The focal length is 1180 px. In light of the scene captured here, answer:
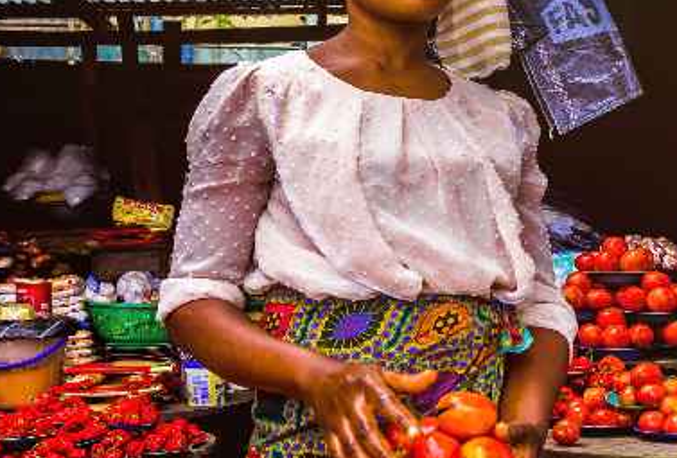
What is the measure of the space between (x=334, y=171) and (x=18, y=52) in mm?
9521

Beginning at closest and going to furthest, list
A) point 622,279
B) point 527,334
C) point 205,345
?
point 205,345
point 527,334
point 622,279

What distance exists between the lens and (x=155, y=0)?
861 cm

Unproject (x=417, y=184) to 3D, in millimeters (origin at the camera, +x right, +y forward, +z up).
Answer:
(125, 1868, 71)

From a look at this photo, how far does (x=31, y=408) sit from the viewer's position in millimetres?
5447

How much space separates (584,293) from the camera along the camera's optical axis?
15.2 feet

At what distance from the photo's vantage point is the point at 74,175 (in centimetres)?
853

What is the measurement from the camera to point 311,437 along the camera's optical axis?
6.35 feet

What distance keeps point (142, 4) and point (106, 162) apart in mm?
1412

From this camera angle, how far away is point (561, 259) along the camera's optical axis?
5246 mm

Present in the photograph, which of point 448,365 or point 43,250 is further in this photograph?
point 43,250

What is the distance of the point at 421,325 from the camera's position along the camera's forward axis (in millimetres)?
1868

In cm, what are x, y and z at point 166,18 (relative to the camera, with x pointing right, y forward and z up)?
(-140, 968, 171)

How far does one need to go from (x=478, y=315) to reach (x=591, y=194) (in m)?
5.73

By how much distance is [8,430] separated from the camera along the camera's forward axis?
5.08 meters

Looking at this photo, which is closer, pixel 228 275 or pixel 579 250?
pixel 228 275

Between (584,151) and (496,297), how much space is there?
569cm

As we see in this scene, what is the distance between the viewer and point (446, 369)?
6.22 ft

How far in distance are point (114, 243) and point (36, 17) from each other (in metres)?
2.75

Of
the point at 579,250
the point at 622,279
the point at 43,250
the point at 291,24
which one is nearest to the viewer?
the point at 622,279

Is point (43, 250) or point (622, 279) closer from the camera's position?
point (622, 279)

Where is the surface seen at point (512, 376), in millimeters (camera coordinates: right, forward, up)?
(297, 2005, -251)

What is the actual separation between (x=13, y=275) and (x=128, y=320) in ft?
3.83
